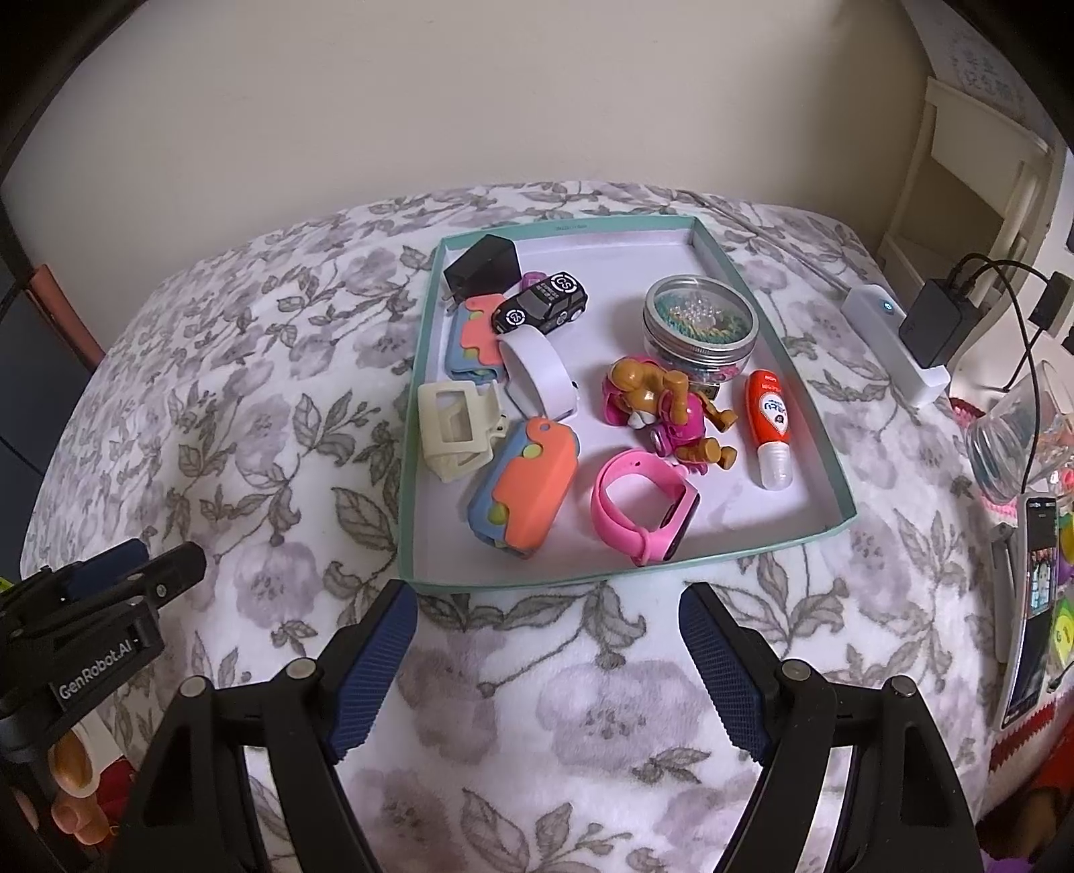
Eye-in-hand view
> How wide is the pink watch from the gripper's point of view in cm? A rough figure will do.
5 centimetres
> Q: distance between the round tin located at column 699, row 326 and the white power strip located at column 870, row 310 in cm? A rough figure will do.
20 centimetres
